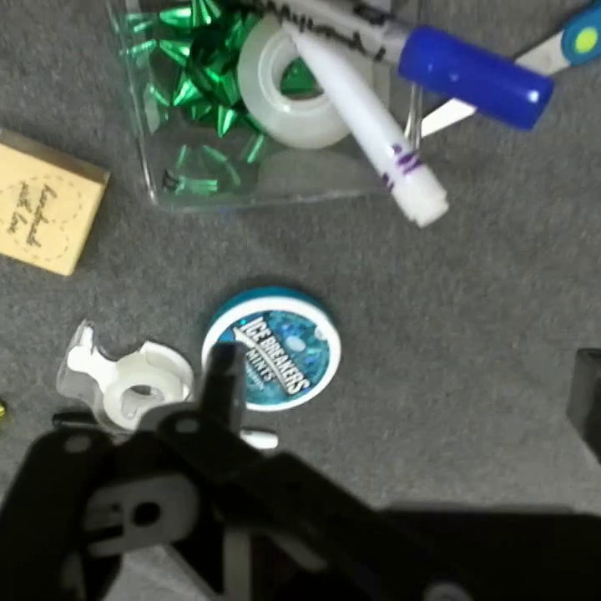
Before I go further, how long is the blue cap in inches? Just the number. 1.8
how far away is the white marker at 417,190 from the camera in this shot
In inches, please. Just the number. 8.3
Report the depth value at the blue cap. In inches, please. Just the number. 7.5
